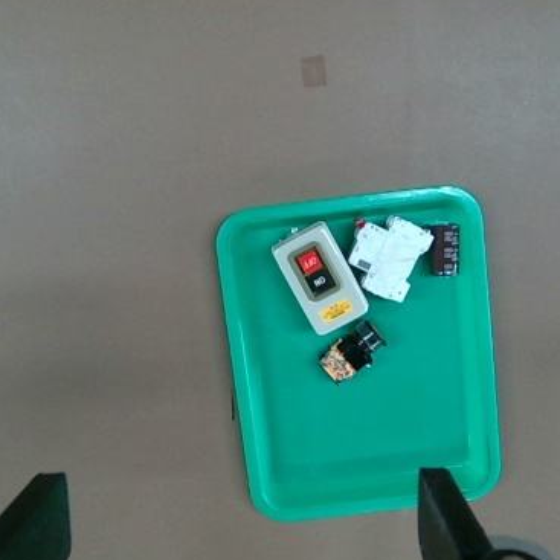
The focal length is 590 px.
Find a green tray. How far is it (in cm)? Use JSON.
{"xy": [331, 450], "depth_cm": 64.0}
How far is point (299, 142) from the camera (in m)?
0.593
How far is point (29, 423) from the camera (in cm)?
63.6
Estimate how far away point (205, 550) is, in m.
0.658
